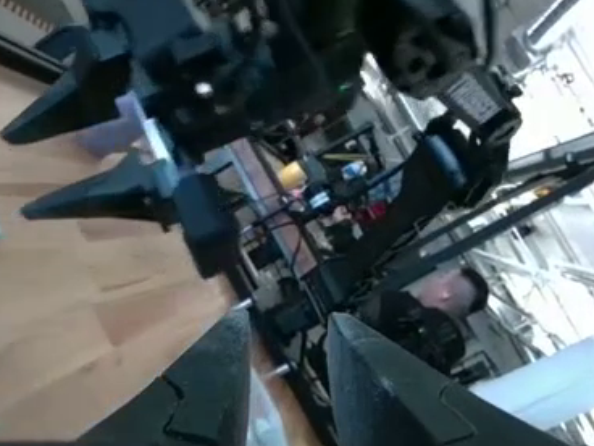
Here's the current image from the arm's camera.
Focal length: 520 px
The distance of the surface at x=87, y=228 from the surface at x=533, y=391 is about 3.891 m.
The z-distance from the camera to the surface at x=533, y=391 is 3.695 m.
In camera coordinates, the surface at x=236, y=399 has a depth of 0.075 m.
